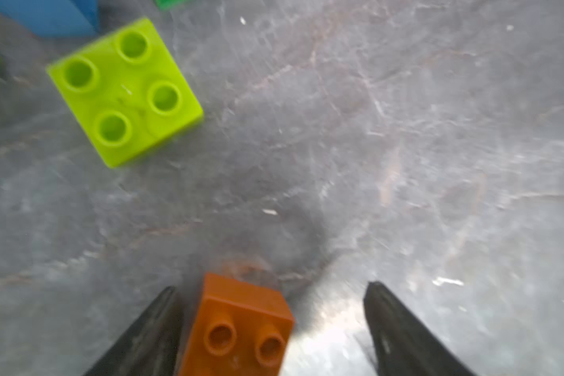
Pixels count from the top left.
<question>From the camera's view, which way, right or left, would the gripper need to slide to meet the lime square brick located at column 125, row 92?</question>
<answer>left</answer>
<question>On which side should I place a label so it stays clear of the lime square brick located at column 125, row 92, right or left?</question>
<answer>right</answer>
